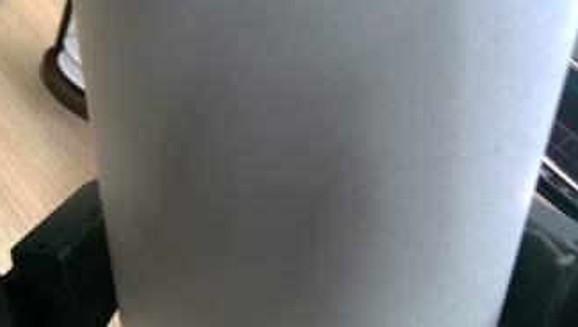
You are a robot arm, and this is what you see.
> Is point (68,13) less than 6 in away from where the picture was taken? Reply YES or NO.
NO
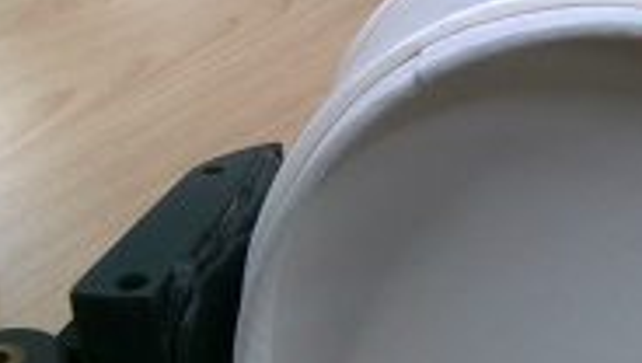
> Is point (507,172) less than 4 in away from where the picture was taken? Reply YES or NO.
YES
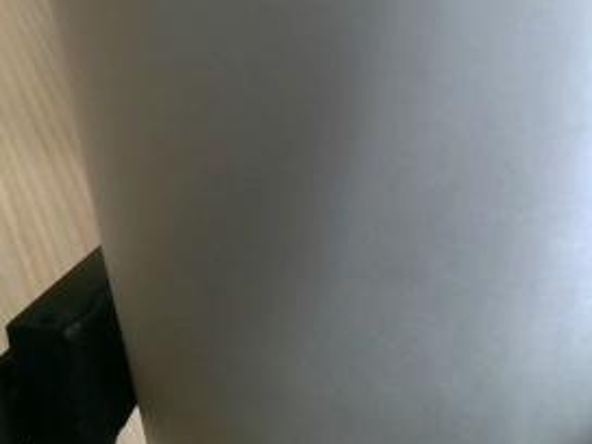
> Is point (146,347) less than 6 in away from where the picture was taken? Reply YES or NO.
YES
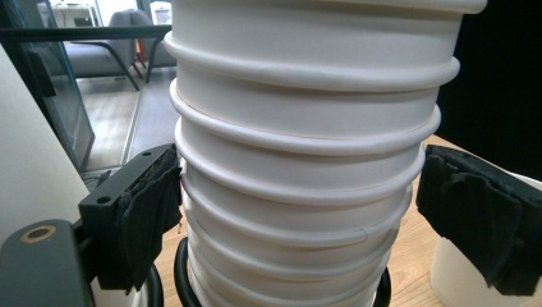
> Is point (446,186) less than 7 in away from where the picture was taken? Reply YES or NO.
YES
